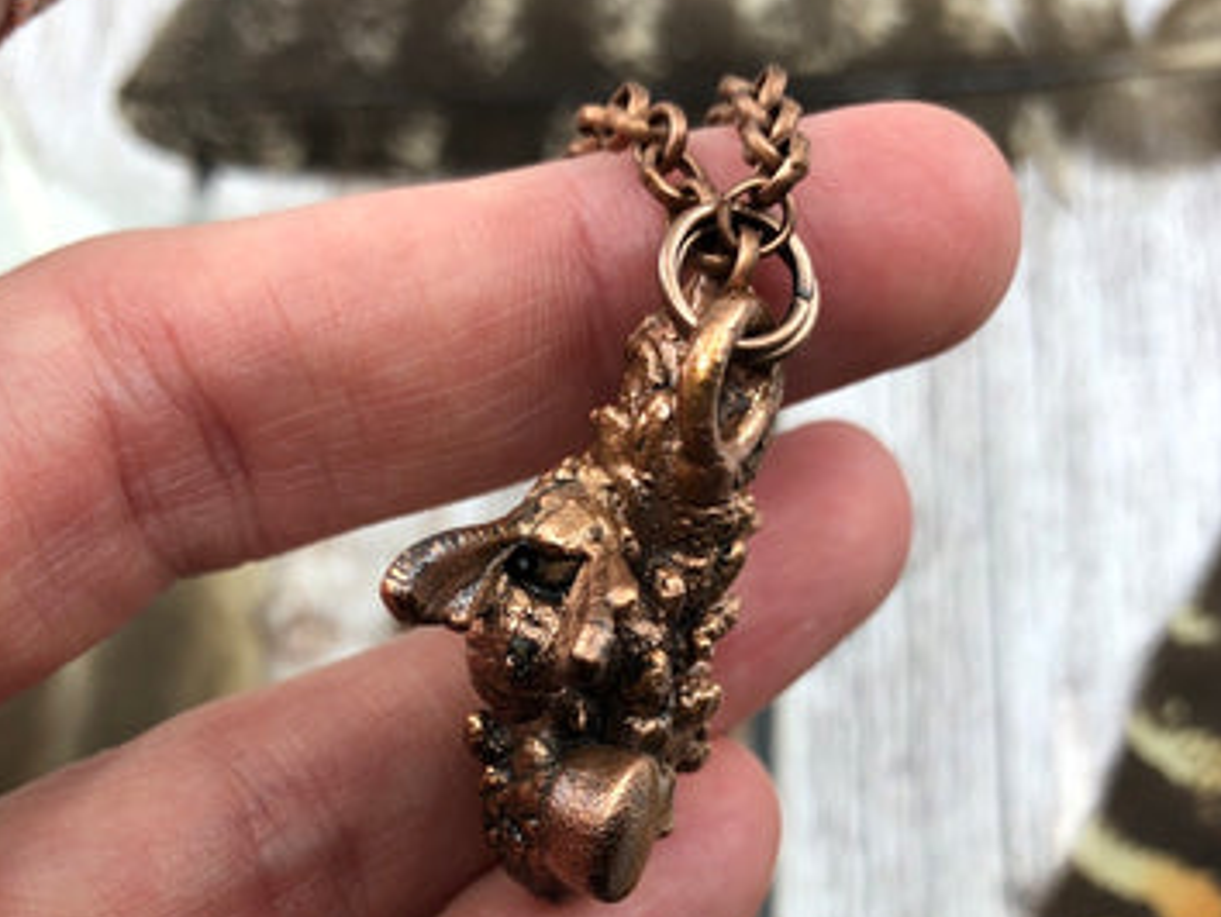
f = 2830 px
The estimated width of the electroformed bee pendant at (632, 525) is 1.9 cm.
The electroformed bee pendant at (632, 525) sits 16.1 cm from the camera.
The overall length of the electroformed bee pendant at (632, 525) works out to 4.8 cm.
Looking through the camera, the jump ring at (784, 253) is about 16.5 cm away.
